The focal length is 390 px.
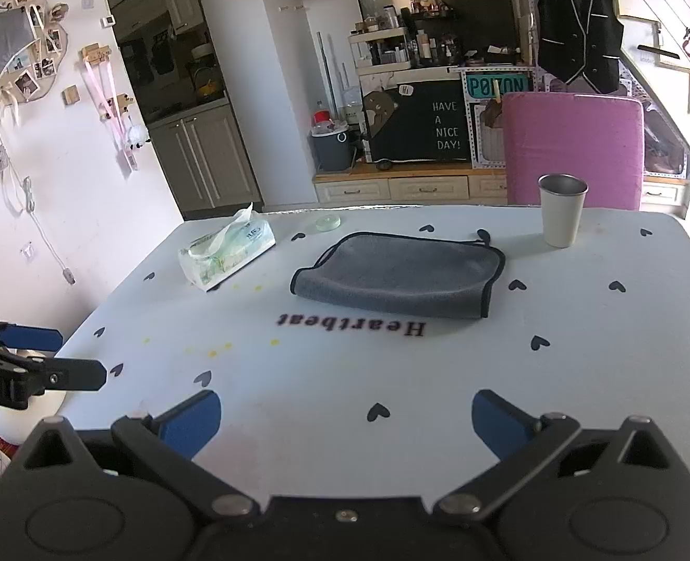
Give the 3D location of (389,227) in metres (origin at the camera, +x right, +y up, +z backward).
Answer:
(0.085, 0.103, -0.740)

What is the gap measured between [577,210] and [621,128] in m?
1.522

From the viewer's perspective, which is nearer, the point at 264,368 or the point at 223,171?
the point at 264,368

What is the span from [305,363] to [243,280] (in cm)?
26.6

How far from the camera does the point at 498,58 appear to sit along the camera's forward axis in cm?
191.5

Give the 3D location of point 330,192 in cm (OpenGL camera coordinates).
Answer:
(-9.7, 58.2, -252.0)

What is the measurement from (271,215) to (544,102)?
147.5cm

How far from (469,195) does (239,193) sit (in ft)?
5.383

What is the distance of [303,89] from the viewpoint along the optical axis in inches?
91.70

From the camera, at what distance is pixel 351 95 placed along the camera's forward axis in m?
2.540

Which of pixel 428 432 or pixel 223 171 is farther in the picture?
pixel 223 171

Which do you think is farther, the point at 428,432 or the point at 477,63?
the point at 477,63

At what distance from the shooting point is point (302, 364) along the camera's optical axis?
1.639 feet

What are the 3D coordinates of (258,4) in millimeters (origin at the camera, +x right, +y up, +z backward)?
(-512, 1634, -1835)

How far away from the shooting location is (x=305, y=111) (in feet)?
7.795

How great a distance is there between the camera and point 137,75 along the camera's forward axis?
2824 millimetres

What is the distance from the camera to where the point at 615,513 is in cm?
4.3

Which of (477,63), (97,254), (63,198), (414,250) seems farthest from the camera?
(477,63)

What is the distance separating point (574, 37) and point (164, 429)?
2147 millimetres

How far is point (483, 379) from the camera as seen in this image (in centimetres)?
41.6

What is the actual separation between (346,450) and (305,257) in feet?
1.340

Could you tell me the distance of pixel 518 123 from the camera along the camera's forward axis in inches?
64.85

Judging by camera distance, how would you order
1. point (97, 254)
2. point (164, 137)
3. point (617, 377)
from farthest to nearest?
point (164, 137) → point (97, 254) → point (617, 377)
